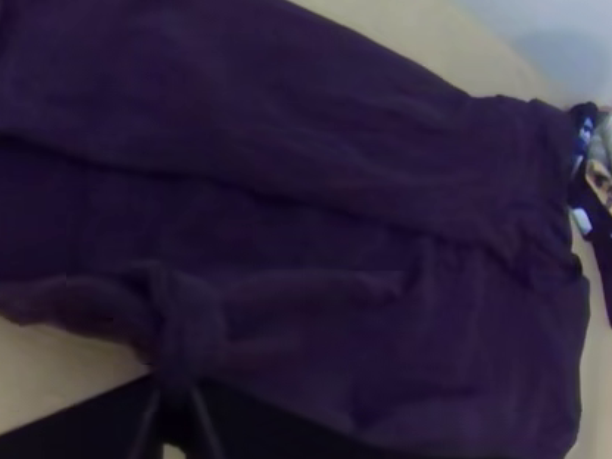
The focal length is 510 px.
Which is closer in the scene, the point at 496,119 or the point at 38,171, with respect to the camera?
the point at 38,171

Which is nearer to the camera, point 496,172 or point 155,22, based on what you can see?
point 155,22

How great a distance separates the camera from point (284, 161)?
10.51 inches

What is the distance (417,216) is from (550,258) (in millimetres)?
201

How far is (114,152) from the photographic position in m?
0.204

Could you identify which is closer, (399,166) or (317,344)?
(317,344)

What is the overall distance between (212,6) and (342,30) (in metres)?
0.116

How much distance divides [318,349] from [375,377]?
4.5cm

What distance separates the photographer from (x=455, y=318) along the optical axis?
33.0 centimetres

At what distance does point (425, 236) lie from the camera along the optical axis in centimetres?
33.6

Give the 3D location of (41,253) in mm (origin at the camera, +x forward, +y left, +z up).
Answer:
(183, 105, -9)

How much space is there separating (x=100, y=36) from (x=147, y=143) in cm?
6.0

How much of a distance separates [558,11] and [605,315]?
418 mm

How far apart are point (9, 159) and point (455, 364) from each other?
0.287m

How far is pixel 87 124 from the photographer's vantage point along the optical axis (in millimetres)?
200

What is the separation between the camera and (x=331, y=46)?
13.32 inches

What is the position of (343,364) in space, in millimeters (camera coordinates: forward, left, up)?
(264, -22, -70)

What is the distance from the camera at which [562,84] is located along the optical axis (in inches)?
31.95

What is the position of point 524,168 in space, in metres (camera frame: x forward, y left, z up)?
(0.444, -0.208, 0.057)

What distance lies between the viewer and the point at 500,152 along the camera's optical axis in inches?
16.74

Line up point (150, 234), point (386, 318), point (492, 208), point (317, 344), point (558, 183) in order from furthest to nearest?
point (558, 183), point (492, 208), point (386, 318), point (317, 344), point (150, 234)

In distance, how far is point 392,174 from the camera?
324 millimetres

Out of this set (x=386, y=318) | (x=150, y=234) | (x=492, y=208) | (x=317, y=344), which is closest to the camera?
(x=150, y=234)
